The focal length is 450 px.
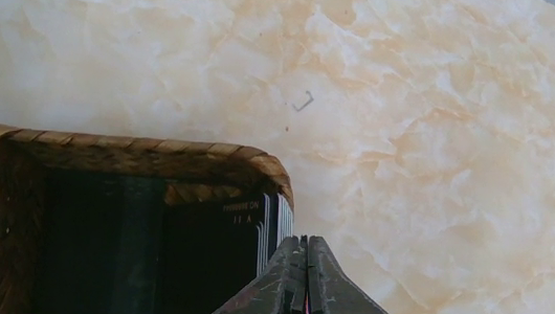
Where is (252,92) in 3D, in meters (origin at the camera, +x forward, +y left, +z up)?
(0.272, 0.014, 0.037)

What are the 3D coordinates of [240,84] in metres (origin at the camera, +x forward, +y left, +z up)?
(0.271, 0.021, 0.042)

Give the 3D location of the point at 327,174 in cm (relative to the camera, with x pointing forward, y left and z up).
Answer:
(27.1, -3.0, -1.1)

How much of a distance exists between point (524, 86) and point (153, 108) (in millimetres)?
258

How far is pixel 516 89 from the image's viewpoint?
0.319m

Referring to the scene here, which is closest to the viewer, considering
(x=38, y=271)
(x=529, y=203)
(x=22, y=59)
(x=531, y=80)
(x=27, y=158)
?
(x=27, y=158)

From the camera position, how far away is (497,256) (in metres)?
0.286

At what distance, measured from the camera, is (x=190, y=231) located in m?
0.233

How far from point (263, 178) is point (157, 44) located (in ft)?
0.393

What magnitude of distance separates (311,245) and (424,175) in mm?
180

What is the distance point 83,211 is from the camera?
230 mm

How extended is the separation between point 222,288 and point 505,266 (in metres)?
0.190

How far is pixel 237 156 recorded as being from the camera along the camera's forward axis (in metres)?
0.180

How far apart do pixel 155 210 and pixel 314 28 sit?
0.488ft

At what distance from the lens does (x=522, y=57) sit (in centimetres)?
32.6

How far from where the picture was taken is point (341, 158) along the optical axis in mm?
275

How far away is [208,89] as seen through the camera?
10.47 inches

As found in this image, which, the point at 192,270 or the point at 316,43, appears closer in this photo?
the point at 192,270

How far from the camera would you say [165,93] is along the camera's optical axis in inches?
10.23

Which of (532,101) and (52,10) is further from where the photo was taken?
(532,101)

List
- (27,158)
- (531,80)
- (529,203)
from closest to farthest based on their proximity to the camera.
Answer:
1. (27,158)
2. (529,203)
3. (531,80)

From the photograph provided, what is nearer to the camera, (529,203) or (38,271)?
(38,271)

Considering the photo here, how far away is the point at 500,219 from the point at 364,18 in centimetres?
16.2
